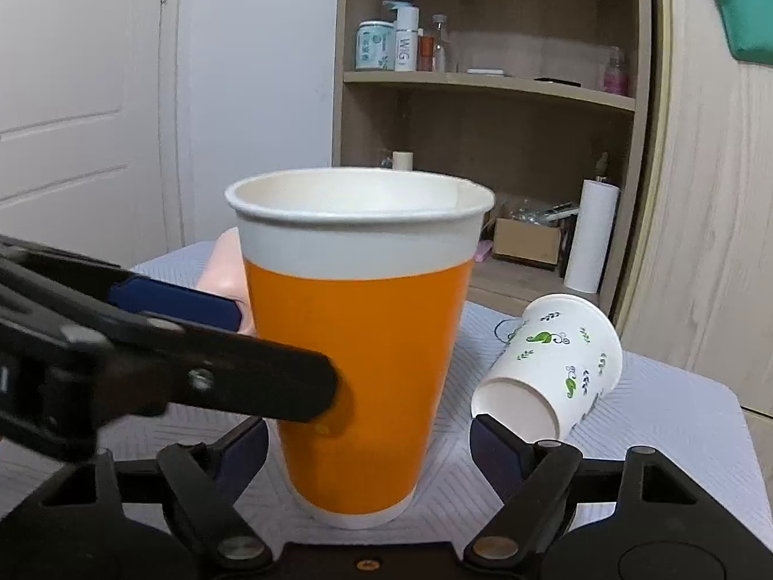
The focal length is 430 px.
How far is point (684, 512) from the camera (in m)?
0.05
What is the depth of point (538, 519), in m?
0.06
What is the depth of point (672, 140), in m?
0.38
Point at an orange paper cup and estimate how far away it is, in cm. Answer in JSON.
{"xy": [358, 261], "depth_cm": 10.1}
